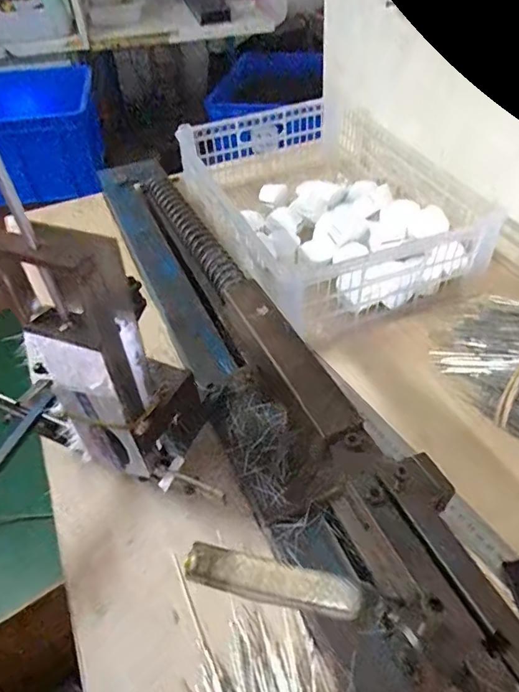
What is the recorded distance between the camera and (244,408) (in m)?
0.442

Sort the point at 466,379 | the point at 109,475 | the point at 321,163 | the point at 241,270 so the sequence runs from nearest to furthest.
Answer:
1. the point at 241,270
2. the point at 109,475
3. the point at 466,379
4. the point at 321,163

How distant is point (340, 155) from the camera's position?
0.802 metres

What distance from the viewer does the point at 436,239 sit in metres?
0.528

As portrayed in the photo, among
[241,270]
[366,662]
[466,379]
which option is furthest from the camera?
[466,379]

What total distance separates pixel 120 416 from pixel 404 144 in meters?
0.615

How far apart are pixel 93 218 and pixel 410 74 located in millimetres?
509

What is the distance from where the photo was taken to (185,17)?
59.03 inches

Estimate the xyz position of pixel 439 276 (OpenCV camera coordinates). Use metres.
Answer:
(0.207, -0.080, 0.572)

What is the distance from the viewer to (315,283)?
1.637 ft

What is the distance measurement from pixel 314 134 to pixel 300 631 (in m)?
0.698

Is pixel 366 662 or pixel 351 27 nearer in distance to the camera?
pixel 366 662

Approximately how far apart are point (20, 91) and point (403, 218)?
734mm

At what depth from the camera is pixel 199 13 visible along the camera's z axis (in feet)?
5.035

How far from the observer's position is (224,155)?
0.757m

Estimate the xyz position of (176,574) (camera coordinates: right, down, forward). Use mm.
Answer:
(-66, 181, 400)

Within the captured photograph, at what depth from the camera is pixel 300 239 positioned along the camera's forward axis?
0.678 metres

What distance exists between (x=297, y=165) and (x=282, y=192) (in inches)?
5.50

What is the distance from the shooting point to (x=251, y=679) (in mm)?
346

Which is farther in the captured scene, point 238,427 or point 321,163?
point 321,163

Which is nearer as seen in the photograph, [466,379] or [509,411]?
[509,411]

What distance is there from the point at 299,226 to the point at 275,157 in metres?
0.191

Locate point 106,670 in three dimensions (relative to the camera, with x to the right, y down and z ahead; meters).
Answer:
(-0.109, 0.230, 0.358)
